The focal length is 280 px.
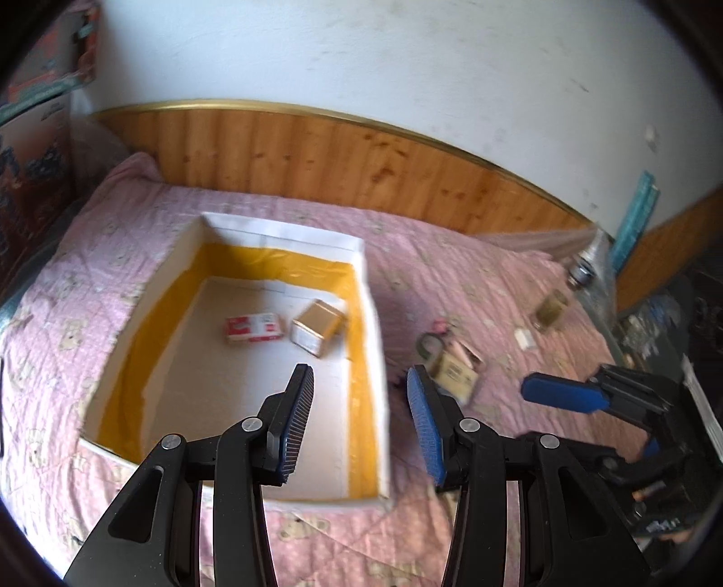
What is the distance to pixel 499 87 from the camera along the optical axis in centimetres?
46.0

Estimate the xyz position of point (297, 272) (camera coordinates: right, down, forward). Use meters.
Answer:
(-0.085, -0.038, 0.387)

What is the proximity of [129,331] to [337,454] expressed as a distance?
0.242 metres

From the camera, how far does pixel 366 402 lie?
0.776 ft

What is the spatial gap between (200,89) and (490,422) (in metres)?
0.858

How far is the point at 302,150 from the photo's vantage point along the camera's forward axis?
56.7 centimetres

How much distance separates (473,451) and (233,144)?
0.698 meters

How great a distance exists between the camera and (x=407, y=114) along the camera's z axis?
52.7cm

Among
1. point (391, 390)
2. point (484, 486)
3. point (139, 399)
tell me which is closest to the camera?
point (484, 486)

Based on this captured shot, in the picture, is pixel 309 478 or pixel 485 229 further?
pixel 485 229

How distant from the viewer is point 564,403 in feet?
0.399

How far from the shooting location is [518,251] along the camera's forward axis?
795mm

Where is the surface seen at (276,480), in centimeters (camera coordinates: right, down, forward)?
(-2.3, 5.1, 6.4)

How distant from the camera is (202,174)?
1.869 feet

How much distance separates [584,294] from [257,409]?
3.485 ft

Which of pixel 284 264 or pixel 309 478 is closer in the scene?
pixel 309 478

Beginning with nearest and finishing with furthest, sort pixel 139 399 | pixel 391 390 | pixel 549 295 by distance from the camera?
pixel 139 399 < pixel 391 390 < pixel 549 295

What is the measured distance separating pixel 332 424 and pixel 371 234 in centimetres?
43.1

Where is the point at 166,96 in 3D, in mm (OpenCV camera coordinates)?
(-454, -483, 409)

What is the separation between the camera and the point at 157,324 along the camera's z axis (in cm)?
24.0

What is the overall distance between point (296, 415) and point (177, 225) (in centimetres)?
55.0

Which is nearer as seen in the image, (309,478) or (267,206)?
(309,478)

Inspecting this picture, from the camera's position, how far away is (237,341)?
33.3cm
